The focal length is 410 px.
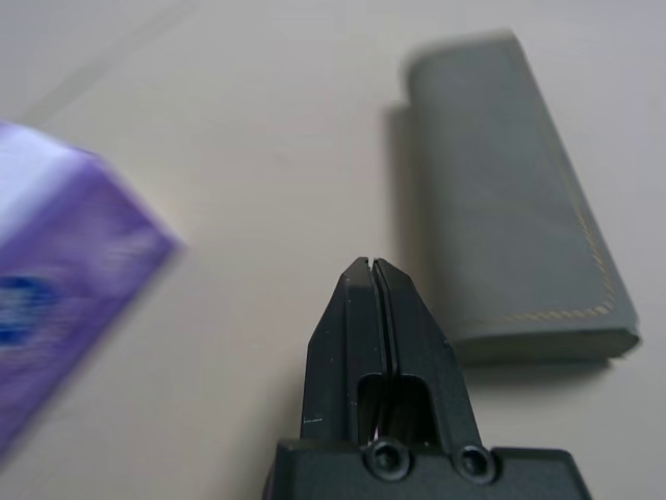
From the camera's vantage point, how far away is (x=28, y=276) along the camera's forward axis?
0.489 ft

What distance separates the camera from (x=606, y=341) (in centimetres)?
12.5

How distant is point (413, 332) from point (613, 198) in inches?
5.51

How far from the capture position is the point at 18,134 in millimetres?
161

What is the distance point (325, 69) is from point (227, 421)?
223mm

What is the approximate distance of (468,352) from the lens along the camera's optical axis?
0.134m

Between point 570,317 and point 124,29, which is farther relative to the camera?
point 124,29

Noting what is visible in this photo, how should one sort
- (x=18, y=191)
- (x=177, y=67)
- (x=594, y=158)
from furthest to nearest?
1. (x=177, y=67)
2. (x=594, y=158)
3. (x=18, y=191)

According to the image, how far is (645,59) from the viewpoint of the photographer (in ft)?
0.705

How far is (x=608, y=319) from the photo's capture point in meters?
0.122

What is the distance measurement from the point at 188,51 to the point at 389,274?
0.306 meters

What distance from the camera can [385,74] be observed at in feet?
0.836

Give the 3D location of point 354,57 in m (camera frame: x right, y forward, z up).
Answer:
(0.015, 0.273, 0.131)

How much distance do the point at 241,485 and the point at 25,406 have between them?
0.311ft

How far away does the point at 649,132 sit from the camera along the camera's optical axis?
18.8cm

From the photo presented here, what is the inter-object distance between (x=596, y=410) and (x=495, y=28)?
23.3 centimetres

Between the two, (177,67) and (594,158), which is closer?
(594,158)

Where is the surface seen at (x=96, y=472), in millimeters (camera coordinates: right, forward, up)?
(-89, 153, -83)

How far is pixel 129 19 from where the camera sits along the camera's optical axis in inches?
15.28

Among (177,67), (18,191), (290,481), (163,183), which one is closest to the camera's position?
(290,481)

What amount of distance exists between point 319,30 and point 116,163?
0.570 feet

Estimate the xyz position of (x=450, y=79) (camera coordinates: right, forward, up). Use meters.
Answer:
(0.056, 0.193, 0.082)

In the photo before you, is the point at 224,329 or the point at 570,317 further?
the point at 224,329
